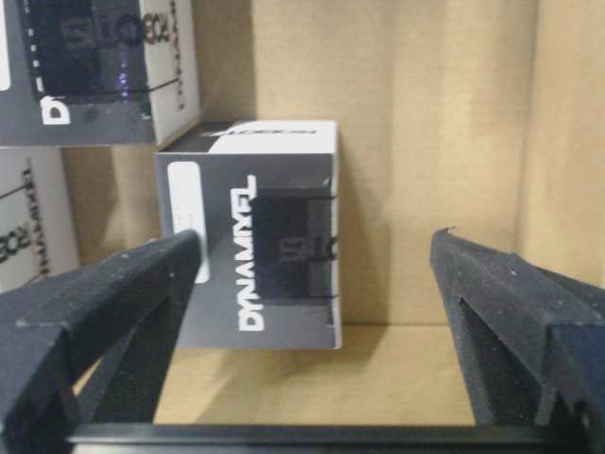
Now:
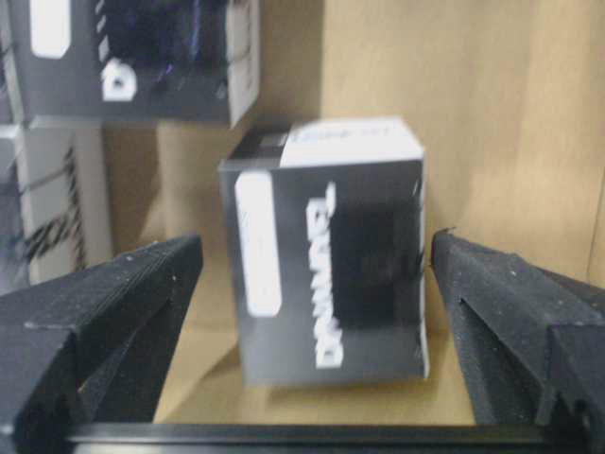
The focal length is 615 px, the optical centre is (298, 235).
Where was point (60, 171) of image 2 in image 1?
[19, 187]
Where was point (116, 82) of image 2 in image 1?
[54, 109]
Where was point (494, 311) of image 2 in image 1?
on the gripper
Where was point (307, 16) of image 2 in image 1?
[239, 40]
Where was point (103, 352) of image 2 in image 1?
on the gripper
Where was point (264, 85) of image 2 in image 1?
[204, 103]
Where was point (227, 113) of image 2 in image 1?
[153, 131]
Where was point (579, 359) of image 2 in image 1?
on the gripper
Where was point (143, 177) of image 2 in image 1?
[101, 190]
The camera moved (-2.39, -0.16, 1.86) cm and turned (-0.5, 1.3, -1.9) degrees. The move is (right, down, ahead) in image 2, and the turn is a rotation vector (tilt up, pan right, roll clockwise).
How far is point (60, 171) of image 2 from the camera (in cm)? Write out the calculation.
In image 1: (19, 187)
Lens distortion: small
With the camera's turn undone = (19, 187) rotated by (0.5, -1.3, 1.9) degrees = (4, 171)
Shift in x = 4 - 60 = -56 px
Pixels from centre = 4 - 298 = -294 px
Depth = (focal length · move right - pixels from centre · move ahead) / shift = (615 · (-2.39) - (-294) · 1.86) / (-56) = (-1469.85 - (-546.84)) / (-56) = -923.01 / (-56) = 16.5 cm
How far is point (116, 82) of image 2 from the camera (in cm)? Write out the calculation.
In image 1: (54, 109)
Lens distortion: small
With the camera's turn undone = (54, 109) rotated by (0.5, -1.3, 1.9) degrees = (42, 94)
Shift in x = 42 - 116 = -74 px
Pixels from centre = 42 - 298 = -256 px
Depth = (focal length · move right - pixels from centre · move ahead) / shift = (615 · (-2.39) - (-256) · 1.86) / (-74) = (-1469.85 - (-476.16)) / (-74) = -993.69 / (-74) = 13.4 cm
